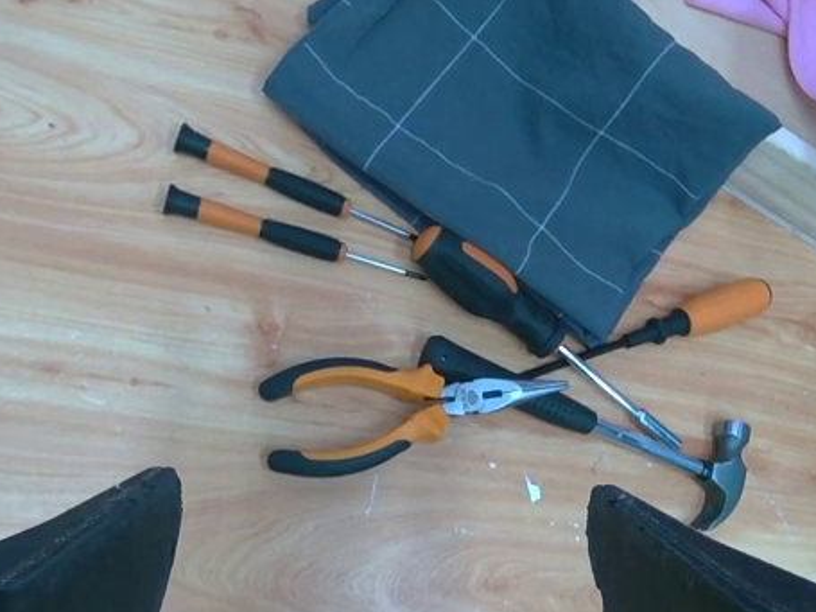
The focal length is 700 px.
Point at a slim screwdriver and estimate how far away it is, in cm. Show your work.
Pixel: (295, 237)
Opposite edges: (167, 199), (418, 279)
Span in pixels = sqrt((418 - 167)**2 + (279 - 199)**2) = 263 px
Actual span ~ 13.8 cm
Distance from the camera = focal length * actual span / span in pixels = 700 * 13.8 / 263 = 36.7 cm
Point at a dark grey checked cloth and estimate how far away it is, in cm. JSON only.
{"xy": [513, 106], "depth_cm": 40.4}
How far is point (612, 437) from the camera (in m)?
0.410
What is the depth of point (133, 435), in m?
0.331
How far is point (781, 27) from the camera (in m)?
0.505
